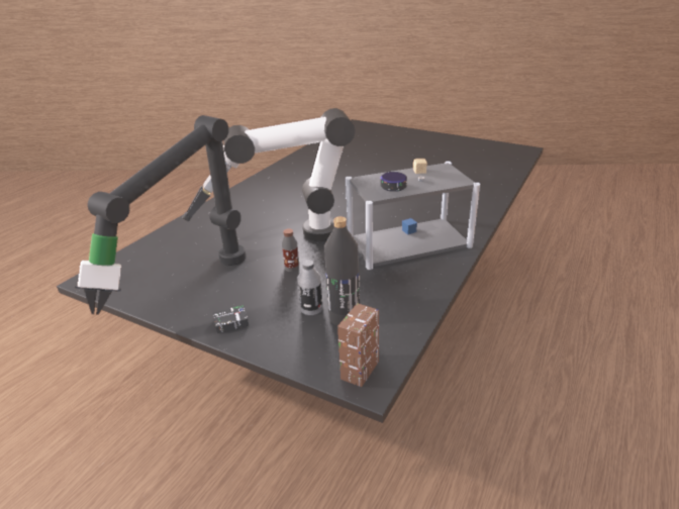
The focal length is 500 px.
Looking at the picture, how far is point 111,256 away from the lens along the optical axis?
1.284 m

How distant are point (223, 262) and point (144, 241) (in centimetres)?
35.7

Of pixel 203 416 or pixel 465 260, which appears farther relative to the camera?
pixel 203 416

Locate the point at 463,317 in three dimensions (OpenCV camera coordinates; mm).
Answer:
(594, 302, 2340)

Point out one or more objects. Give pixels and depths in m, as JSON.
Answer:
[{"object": "can", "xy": [393, 181], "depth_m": 1.534}, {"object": "box", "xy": [359, 343], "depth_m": 1.116}, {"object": "bottle", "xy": [310, 289], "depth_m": 1.379}]

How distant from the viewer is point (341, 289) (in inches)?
51.62

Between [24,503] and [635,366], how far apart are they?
2.303 metres

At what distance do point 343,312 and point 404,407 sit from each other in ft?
2.439

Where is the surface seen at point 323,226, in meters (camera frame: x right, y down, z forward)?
(-0.053, -0.099, 1.776)

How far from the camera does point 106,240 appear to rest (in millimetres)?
1266

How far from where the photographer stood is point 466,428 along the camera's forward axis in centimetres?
180.5

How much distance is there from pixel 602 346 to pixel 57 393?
90.26 inches

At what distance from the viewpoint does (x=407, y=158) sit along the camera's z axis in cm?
242.7

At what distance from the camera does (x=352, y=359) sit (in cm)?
115.3

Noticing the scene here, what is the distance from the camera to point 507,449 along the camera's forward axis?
1.719m

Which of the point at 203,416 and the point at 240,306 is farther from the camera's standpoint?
the point at 203,416

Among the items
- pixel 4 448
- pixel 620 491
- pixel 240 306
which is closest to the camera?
pixel 240 306

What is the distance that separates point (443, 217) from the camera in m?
1.846
